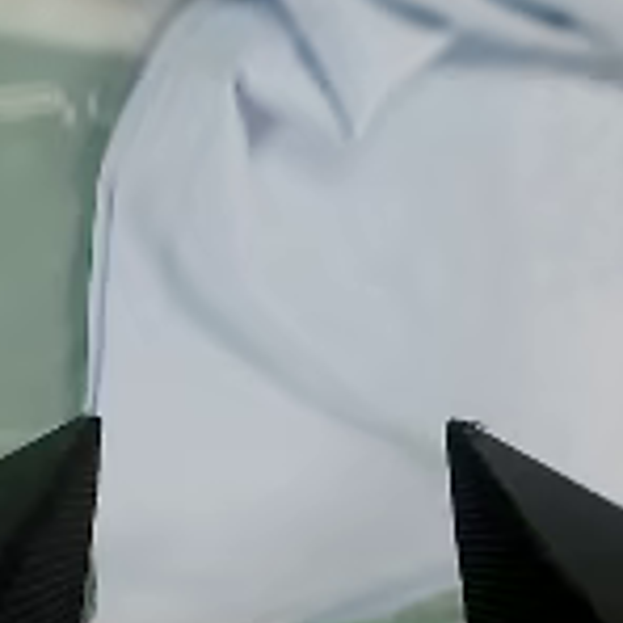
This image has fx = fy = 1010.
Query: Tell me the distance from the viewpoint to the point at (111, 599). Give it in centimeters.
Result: 36.4
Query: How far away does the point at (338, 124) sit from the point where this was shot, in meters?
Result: 0.314
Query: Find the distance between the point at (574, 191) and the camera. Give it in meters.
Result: 0.385
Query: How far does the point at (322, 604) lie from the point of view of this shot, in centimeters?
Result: 43.1
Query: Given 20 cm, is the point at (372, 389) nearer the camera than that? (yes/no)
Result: No
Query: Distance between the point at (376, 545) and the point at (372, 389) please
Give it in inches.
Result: 3.4
